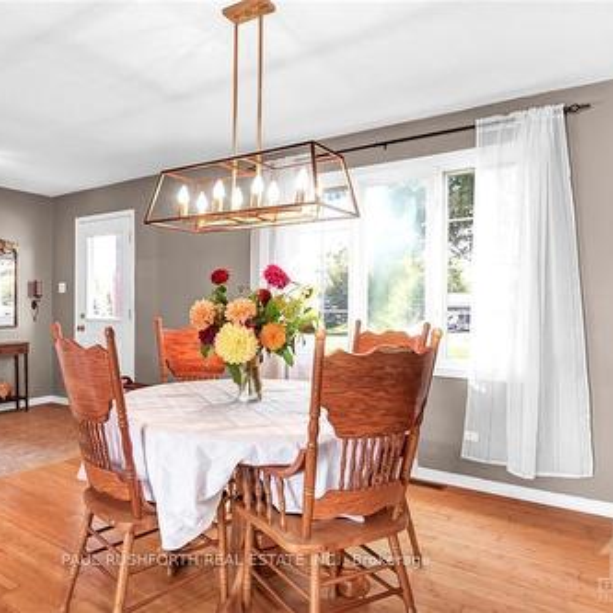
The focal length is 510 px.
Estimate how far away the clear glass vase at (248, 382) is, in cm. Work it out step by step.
Opposite edges: (257, 357), (256, 401)
Real span ≈ 19.5 cm
Span in pixels = √((257 - 256)² + (401 - 357)²) = 44 px
Depth = focal length · real span / span in pixels = 510 · 19.5 / 44 = 226.0 cm
